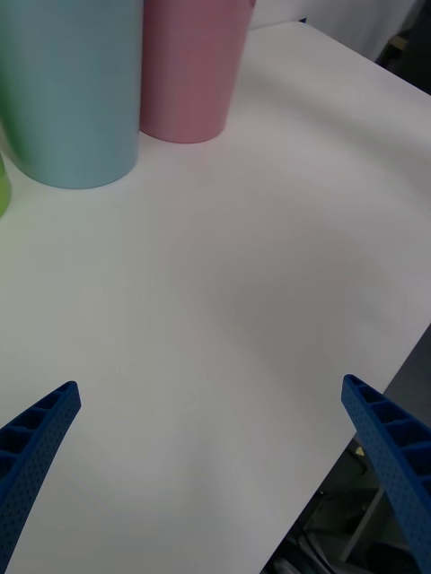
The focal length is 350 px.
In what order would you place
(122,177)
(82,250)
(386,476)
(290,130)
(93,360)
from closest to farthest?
(386,476), (93,360), (82,250), (122,177), (290,130)

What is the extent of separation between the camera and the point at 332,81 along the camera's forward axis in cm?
67.4

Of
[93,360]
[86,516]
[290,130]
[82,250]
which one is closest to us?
[86,516]

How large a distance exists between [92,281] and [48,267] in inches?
1.71

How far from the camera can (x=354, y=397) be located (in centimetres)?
13.7

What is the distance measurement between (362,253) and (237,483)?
0.307 meters

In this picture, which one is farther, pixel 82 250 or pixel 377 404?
pixel 82 250

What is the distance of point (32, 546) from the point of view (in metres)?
0.229

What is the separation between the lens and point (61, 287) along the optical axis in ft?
1.065

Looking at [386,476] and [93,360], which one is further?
[93,360]

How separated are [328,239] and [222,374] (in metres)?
0.230

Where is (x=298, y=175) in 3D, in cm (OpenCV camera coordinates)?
(11.9, -16.0, 49.6)

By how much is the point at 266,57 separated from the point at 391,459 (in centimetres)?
75.1

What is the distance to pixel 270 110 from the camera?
0.573 m

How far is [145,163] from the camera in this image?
1.467 feet

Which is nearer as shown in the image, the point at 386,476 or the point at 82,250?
the point at 386,476

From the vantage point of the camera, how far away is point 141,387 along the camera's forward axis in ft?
0.967

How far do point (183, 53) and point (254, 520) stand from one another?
45.0cm

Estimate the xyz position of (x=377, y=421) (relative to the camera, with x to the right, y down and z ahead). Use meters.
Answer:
(0.056, 0.046, 0.120)

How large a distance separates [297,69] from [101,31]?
515 millimetres

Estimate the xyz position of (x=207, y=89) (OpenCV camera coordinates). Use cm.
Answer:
(-0.8, -24.2, 42.4)

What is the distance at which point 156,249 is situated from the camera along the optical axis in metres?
0.374

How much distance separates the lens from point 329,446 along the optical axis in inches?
12.16
